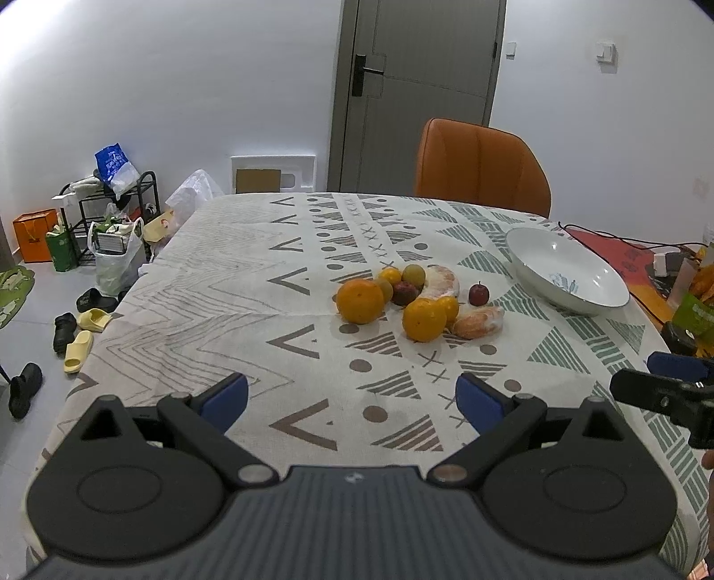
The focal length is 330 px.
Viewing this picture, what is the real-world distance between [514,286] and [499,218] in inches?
10.54

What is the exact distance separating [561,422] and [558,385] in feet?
0.73

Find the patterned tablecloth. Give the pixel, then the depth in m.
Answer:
(250, 285), 0.329 m

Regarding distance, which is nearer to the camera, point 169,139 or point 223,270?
point 223,270

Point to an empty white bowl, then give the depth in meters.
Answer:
[567, 272], 0.434 meters

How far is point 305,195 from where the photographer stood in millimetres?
575

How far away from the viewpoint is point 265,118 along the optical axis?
59.00 inches

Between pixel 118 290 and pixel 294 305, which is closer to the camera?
pixel 294 305

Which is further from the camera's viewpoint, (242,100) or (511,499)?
(242,100)

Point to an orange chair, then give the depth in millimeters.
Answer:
(480, 171), 873 millimeters

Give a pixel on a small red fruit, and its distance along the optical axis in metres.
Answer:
(479, 294), 0.343 metres

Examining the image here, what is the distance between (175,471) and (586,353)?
15.01 inches

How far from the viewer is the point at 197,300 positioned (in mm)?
306

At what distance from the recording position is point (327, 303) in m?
0.33

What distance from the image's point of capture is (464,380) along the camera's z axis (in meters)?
0.13

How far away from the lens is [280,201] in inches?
21.42

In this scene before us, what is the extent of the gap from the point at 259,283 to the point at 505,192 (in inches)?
33.20

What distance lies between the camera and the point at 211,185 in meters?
1.50

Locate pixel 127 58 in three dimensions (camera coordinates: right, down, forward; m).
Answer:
(-1.220, -1.292, 1.106)

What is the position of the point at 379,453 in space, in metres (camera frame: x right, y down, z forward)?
(0.017, 0.102, 0.200)

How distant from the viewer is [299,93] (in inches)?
56.89
